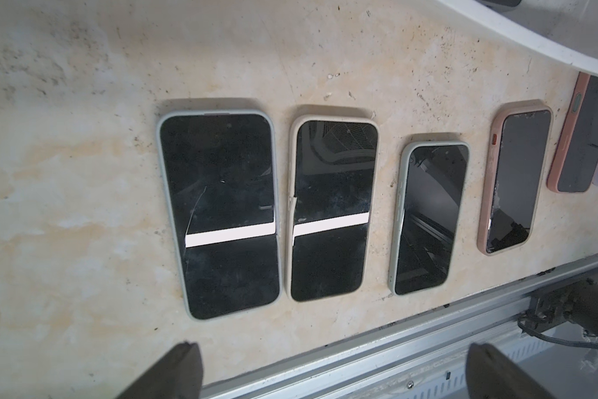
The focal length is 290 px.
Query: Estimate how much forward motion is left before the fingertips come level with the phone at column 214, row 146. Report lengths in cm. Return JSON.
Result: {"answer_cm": 12.1}
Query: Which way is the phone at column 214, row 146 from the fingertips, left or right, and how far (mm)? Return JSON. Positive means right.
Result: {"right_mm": -72}
